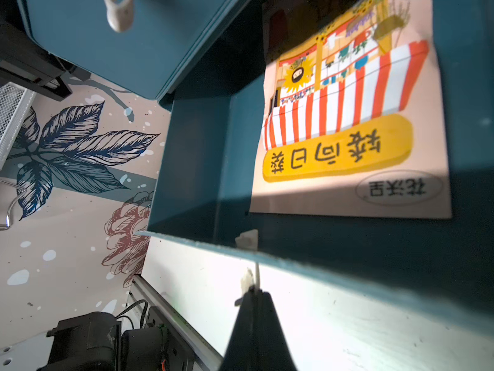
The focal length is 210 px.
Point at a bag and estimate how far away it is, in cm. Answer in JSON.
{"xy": [352, 128], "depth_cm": 10.3}
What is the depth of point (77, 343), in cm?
25.4
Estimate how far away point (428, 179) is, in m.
0.077
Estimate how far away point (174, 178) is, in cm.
16.1
